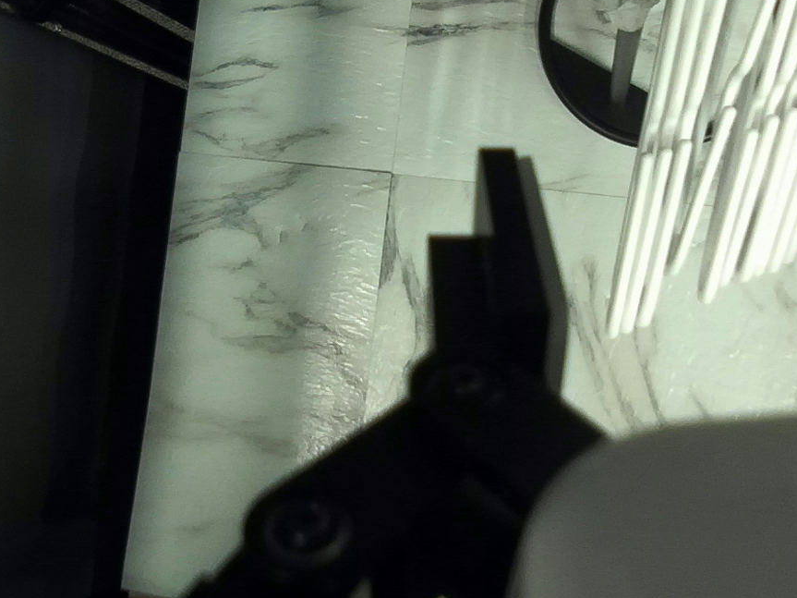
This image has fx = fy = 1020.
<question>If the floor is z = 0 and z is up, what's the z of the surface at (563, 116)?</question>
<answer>About 0 millimeters</answer>
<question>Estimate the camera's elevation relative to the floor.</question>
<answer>About 675 millimeters</answer>
